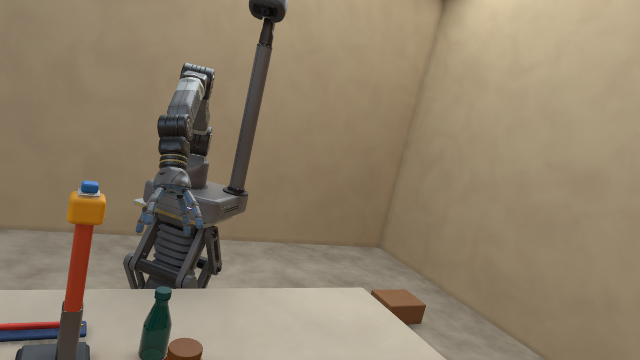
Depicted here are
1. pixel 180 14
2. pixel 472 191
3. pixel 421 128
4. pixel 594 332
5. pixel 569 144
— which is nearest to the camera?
pixel 594 332

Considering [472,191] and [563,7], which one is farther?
[472,191]

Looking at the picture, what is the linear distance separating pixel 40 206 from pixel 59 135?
1.876ft

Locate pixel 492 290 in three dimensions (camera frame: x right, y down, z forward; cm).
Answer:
(144.3, 92.4, 366.6)

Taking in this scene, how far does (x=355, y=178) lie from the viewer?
4.635 m

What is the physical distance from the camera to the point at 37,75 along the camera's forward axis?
10.307ft

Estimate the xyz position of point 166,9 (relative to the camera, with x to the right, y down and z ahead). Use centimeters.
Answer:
(-119.5, -132.7, 341.2)

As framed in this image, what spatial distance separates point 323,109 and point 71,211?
358.9cm

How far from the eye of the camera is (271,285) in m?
3.391

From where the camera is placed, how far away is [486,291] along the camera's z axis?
3.716m

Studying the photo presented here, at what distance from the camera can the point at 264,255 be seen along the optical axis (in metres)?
3.977

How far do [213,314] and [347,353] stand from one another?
38.3 cm

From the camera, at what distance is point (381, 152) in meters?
4.704

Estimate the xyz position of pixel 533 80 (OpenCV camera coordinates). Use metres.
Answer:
(1.735, -0.808, 3.561)

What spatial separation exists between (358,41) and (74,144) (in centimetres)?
264.6

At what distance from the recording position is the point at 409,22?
445.0 cm

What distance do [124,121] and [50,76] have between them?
22.76 inches

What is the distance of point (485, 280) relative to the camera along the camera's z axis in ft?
12.261

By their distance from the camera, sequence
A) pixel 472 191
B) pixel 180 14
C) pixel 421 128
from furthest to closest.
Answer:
pixel 421 128 → pixel 472 191 → pixel 180 14

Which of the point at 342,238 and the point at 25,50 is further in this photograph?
the point at 342,238

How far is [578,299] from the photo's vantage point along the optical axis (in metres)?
3.057

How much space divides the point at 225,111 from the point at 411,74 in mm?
2027

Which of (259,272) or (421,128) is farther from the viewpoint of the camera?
(421,128)
